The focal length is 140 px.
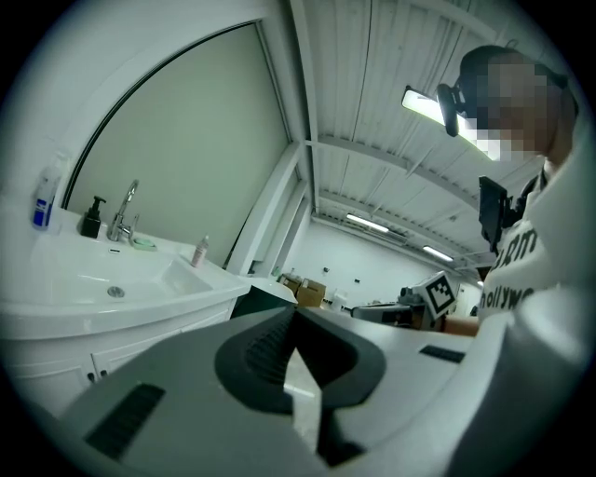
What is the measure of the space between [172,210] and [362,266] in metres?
4.35

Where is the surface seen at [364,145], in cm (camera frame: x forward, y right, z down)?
(169.9, 97.5, -135.4)

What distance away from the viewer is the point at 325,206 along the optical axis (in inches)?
149.36

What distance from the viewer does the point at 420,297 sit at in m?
0.19

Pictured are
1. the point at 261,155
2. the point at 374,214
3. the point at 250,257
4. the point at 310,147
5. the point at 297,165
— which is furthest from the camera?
the point at 374,214

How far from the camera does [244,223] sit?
5.360ft

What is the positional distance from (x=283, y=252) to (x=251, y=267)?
90.7cm

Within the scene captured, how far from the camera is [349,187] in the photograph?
283.6 centimetres

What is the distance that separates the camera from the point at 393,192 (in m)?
2.33

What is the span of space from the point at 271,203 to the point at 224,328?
5.681 ft

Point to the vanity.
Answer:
(101, 306)

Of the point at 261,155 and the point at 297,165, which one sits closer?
the point at 261,155

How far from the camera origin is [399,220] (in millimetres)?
2949

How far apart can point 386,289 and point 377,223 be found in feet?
6.94

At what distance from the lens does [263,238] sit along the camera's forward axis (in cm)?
215.5

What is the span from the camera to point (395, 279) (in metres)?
3.78

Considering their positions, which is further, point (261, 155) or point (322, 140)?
point (322, 140)

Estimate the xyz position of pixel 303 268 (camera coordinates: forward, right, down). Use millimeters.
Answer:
(4085, 180, 868)
